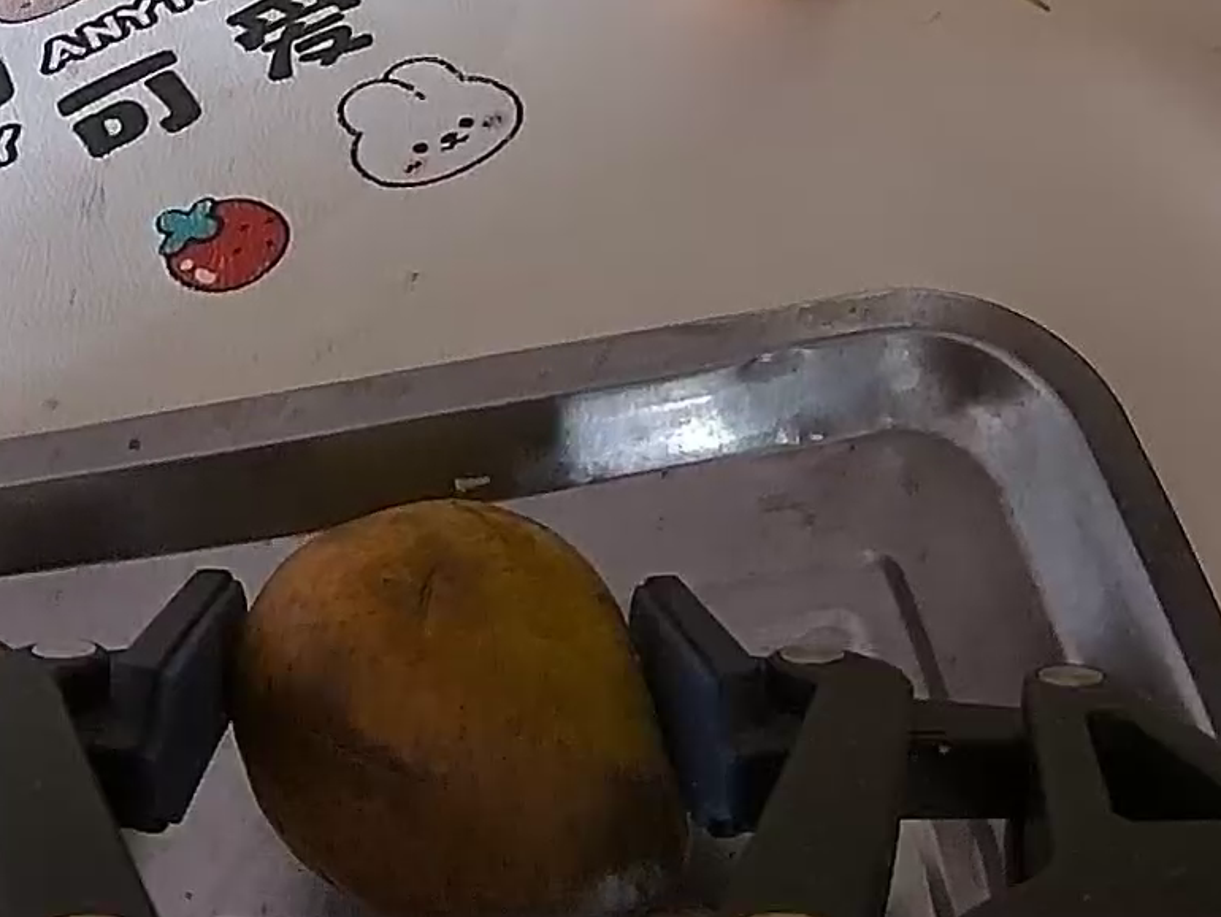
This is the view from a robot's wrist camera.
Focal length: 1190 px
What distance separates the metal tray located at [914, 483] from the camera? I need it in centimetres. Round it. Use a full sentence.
Seen from the camera, the metal tray located at [914, 483] lies at a depth of 19 cm.
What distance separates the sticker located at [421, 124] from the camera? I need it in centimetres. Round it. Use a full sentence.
Seen from the camera, the sticker located at [421, 124] lies at a depth of 26 cm.
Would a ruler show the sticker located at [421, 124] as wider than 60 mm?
nope
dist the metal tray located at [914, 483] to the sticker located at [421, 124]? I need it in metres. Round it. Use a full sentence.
Between the metal tray located at [914, 483] and the sticker located at [421, 124], the distance is 0.13 m.
